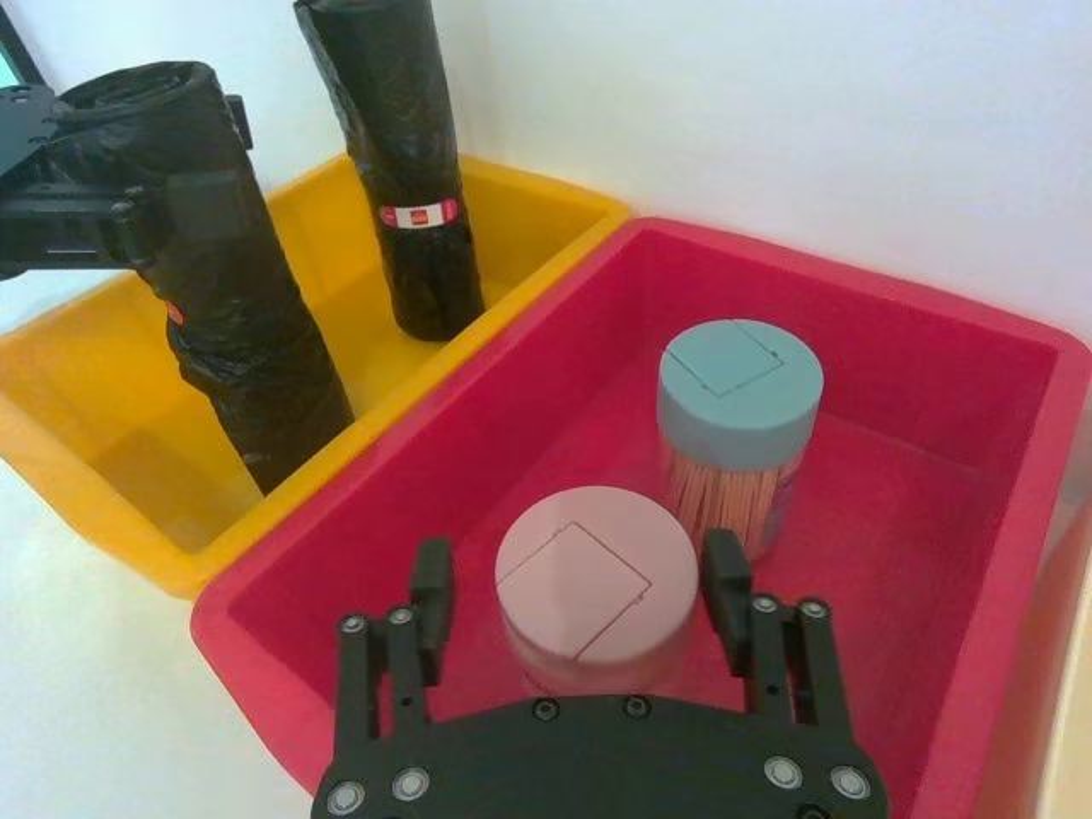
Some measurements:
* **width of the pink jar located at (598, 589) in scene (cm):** 4.8
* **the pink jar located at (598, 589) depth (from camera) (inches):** 6.1
